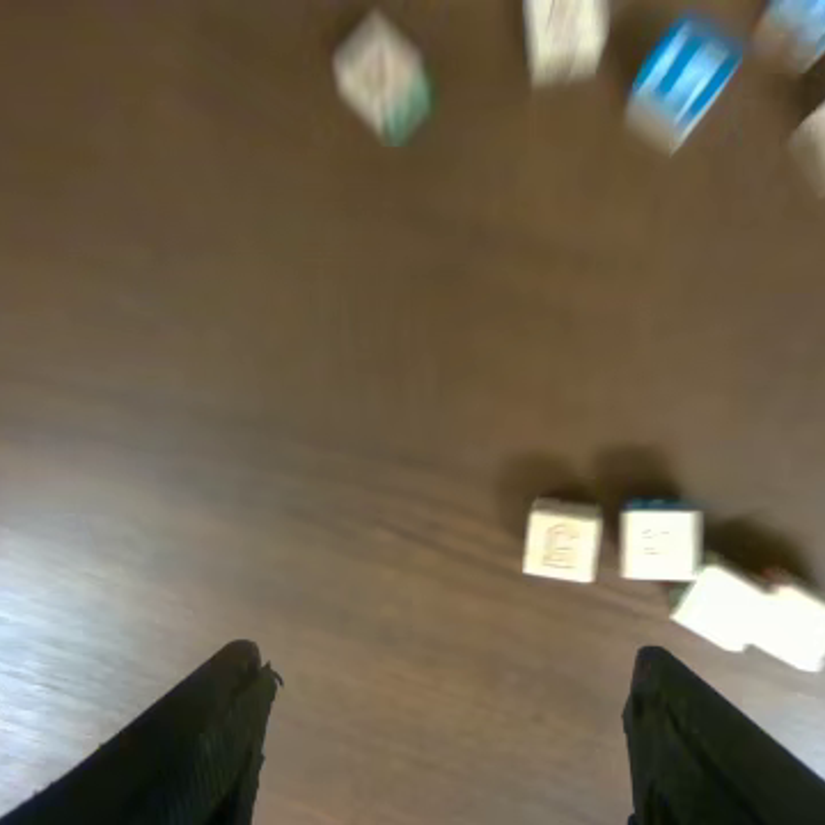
Query: Point the gripper at the dog cube near (374, 65): going by the camera picture, up or down?
Result: up
Query: Going 19 centimetres along the direction the fingers point: short of the dog cube near (374, 65) still?
Result: yep
Query: Can you see if the dog cube near (374, 65) is left of the fingertips?
Result: yep
